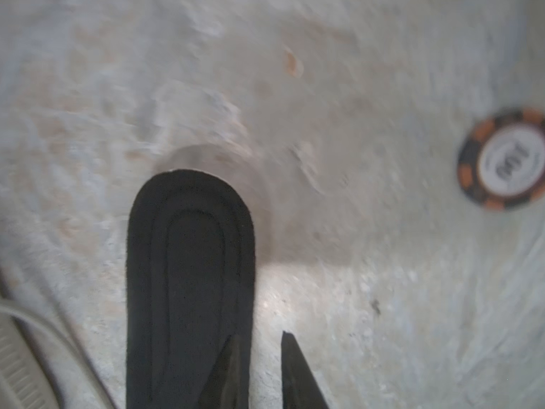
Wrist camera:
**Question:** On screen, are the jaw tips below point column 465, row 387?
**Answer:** No.

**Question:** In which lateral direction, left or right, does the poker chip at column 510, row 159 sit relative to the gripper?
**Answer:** For the poker chip at column 510, row 159, it's right.

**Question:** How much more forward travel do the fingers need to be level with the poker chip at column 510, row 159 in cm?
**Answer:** Around 4.2 centimeters forward.

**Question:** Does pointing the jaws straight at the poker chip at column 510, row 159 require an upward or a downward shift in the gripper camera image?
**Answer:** Should be up.

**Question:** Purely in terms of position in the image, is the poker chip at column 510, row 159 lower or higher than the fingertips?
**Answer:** In the image, the poker chip at column 510, row 159 appears higher than the fingertips.

